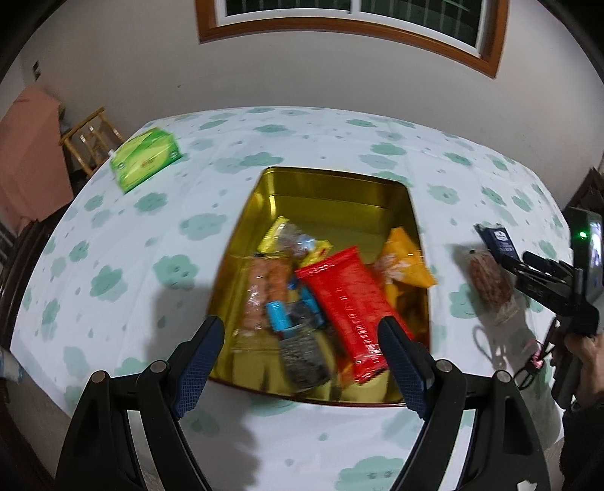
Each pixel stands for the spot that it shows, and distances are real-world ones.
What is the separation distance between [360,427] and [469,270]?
0.22 m

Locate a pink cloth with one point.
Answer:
(30, 159)

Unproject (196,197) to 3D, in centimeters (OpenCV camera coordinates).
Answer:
(-15.2, -8.7, 30.8)

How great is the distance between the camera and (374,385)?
0.18 m

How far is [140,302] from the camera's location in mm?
218

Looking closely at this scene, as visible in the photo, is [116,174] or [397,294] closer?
[397,294]

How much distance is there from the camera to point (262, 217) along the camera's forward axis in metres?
0.27

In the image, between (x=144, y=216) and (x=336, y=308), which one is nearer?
(x=336, y=308)

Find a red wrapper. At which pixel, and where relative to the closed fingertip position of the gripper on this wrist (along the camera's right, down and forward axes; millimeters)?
[347,306], offset (37, 4, 49)

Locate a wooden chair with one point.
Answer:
(90,139)

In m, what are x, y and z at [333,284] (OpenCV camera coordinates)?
(0.027, 0.023, 0.192)

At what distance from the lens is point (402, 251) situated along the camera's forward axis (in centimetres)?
19.1

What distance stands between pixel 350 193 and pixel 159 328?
10.54 inches

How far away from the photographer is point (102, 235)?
0.27 meters

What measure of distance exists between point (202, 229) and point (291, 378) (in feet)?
0.71

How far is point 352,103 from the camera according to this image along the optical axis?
3.201ft

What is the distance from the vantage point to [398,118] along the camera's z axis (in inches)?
38.97

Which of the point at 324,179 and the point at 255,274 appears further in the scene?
the point at 324,179

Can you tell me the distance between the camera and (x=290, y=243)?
21.9 cm

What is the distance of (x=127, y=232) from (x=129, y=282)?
0.09 meters
